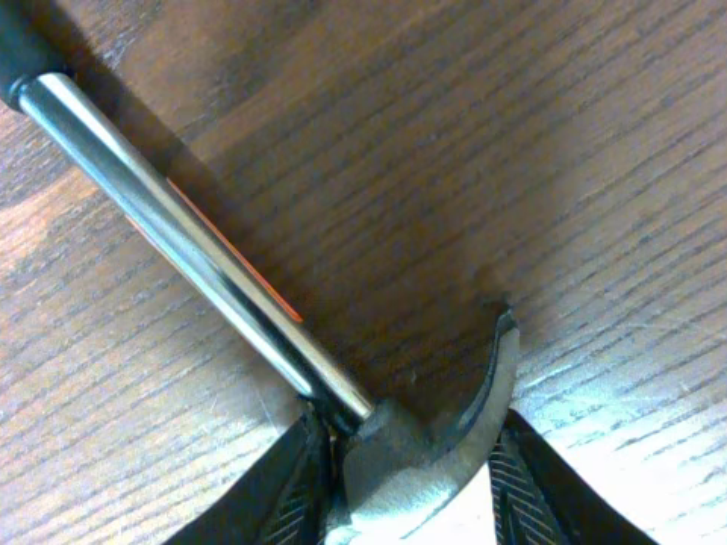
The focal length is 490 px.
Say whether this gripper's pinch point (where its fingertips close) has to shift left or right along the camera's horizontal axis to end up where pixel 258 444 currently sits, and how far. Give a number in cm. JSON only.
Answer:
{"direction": "left", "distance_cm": 3.1}

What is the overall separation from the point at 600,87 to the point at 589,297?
3.8cm

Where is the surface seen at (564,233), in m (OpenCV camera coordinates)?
(0.037, -0.007, 0.088)

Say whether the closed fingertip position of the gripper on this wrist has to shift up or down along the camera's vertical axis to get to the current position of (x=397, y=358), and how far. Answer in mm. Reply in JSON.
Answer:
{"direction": "up", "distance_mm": 17}

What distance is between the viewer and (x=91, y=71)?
94 mm

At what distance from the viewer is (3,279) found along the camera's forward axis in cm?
10.7

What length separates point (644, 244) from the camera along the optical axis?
86 millimetres

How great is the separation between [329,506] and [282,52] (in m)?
0.085

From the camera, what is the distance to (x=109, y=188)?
93 mm

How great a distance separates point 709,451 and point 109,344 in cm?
12.5

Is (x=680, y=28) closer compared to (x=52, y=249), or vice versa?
(x=680, y=28)

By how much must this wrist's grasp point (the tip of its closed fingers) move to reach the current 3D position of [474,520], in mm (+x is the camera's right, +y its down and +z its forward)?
(16, 19, 10)

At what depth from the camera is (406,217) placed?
9.2 centimetres

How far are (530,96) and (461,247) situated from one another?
29 mm

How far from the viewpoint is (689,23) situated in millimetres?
76

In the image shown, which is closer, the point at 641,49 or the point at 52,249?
the point at 641,49

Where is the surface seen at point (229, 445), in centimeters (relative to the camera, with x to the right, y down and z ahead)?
(-2.9, 3.8, 10.9)

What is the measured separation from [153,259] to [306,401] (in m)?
0.042

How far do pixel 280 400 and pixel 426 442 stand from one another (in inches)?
1.26

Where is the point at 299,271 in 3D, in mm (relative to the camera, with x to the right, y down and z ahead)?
(-12, 0, 97)

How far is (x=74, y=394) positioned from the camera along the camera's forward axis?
11.2cm

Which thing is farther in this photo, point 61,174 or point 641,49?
point 61,174

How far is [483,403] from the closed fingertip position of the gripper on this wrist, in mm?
18

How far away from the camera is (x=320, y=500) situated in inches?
3.53

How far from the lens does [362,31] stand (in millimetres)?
85
